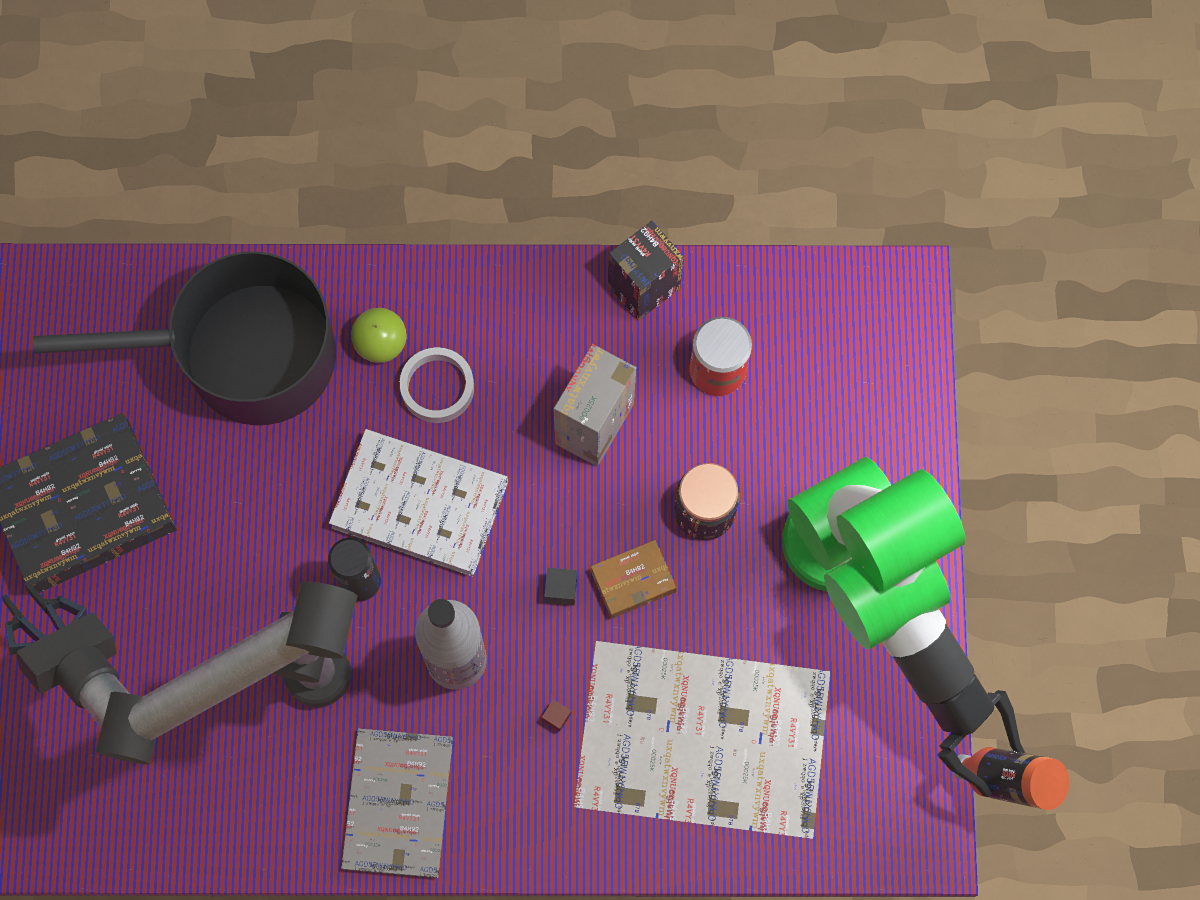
Estimate depth: the block seen at [556, 715].
1. 11.23m
2. 1.33m
3. 2.71m
4. 5.52m
3
What's the depth of the spot at pixel [606, 457] in this frame?
1. 2.83m
2. 1.32m
3. 0.29m
4. 0.62m
1
Looking at this photo, what's the depth of the book seen at [397, 803]?
1. 1.92m
2. 2.69m
2
How far is the block seen at [556, 715] away from the spot at pixel [788, 669]?
1. 0.12m
2. 0.08m
3. 0.30m
4. 0.19m
3
From the camera, how far is the spot at pixel [975, 294]?
1. 2.34m
2. 3.74m
3. 1.47m
2
Estimate how far the spot at pixel [654, 273] lies from the book seen at [397, 803] in the physical scene.
1. 0.73m
2. 1.41m
1
From this vantage point, how far off is the spot at pixel [790, 552]?
1. 1.53m
2. 2.76m
3. 0.85m
4. 0.47m
2
Camera distance of the spot at pixel [320, 670]?
1. 4.59m
2. 2.56m
2
